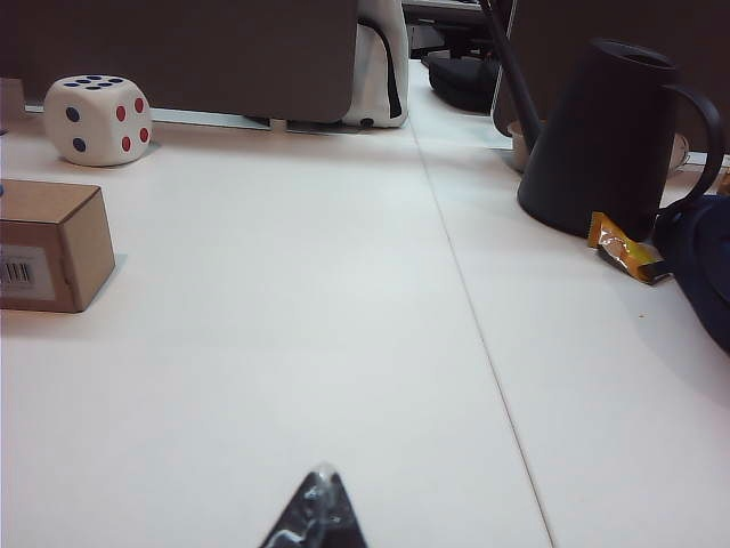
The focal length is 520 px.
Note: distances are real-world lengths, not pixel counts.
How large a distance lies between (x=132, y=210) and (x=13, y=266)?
0.539 feet

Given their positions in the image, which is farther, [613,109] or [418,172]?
[418,172]

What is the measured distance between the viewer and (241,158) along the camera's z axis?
63.3 cm

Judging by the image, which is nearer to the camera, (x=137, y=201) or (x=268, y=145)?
(x=137, y=201)

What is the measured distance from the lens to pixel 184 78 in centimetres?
68.4

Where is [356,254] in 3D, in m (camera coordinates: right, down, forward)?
(-0.013, -0.016, 0.456)

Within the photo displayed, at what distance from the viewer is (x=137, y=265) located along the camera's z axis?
410 mm

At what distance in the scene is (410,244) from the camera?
1.574 feet

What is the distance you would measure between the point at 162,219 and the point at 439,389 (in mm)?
307

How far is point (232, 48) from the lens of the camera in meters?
0.665

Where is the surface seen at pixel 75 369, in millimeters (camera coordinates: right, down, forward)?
(-175, 57, 308)

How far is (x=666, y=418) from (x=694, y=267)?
171 mm

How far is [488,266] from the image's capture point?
459mm

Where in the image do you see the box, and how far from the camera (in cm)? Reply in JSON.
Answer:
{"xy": [51, 247], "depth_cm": 32.8}

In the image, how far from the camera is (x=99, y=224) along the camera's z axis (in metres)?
0.374

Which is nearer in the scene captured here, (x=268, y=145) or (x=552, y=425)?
(x=552, y=425)

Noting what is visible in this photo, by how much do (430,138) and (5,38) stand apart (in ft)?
1.879

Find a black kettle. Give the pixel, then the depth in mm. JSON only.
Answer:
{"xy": [611, 137], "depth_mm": 484}

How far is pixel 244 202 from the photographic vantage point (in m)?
0.525

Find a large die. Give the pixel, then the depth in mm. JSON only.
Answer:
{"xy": [98, 118], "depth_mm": 538}
